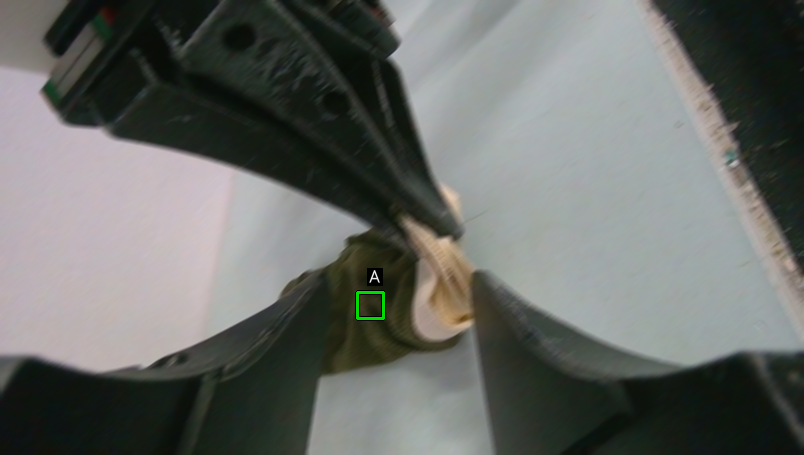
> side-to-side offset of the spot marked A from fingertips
Around 1.7 cm to the left.
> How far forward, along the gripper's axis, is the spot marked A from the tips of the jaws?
2.6 cm along the approach axis.
